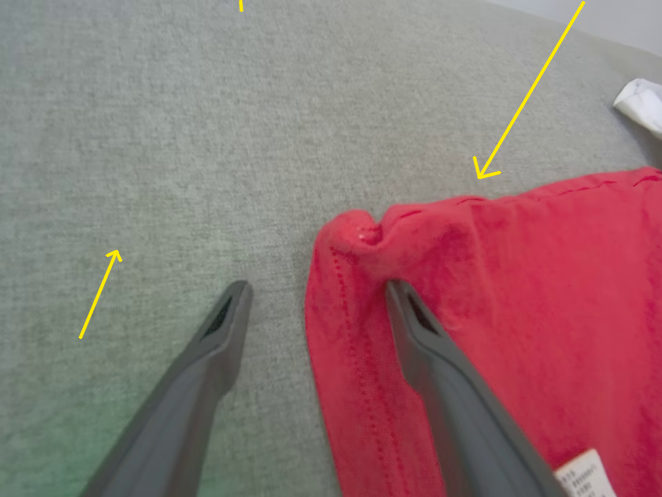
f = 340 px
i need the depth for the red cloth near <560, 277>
~13.7 centimeters

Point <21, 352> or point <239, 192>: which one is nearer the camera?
Point <21, 352>

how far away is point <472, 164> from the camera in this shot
~15.1 centimeters

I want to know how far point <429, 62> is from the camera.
~17.4 centimeters

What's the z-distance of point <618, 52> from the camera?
~27.2 centimeters

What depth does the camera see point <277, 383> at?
~9.3 centimeters

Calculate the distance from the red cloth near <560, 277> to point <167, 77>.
~16.9 centimeters

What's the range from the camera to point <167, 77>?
~11.9 centimeters

